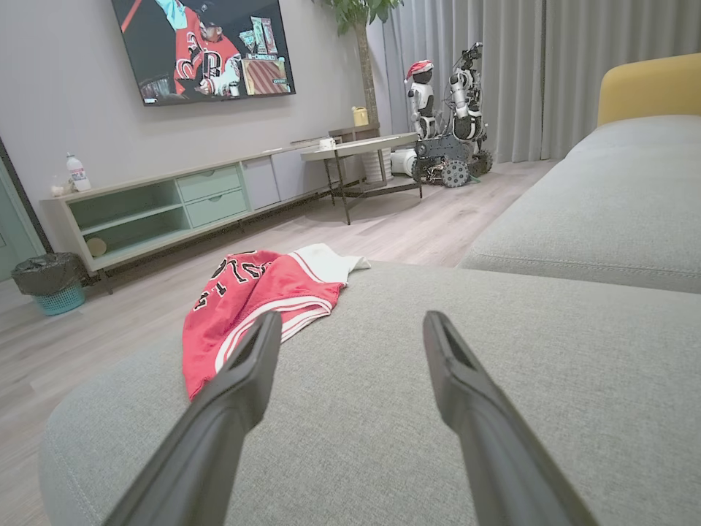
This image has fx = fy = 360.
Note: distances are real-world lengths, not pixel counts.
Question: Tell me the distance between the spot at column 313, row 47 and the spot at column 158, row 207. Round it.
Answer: 2.1m

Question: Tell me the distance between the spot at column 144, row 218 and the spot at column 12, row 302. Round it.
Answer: 0.9m

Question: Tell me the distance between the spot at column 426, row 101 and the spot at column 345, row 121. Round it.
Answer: 0.8m

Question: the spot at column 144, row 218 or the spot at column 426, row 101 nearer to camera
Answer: The spot at column 144, row 218

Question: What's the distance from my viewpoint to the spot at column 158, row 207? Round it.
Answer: 2.1m

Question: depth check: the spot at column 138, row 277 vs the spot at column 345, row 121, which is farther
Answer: The spot at column 345, row 121

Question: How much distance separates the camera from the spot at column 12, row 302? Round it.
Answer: 2.0m

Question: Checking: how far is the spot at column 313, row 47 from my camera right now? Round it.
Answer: 3.2m

